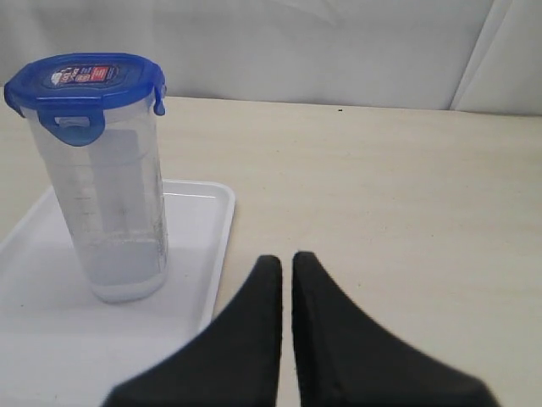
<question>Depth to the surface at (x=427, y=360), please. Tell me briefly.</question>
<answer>Maybe 0.063 metres.</answer>
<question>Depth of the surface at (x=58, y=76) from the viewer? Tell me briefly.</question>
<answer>It's 0.259 metres away.</answer>
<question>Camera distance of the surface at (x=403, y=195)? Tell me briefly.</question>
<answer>It's roughly 0.483 metres from the lens.</answer>
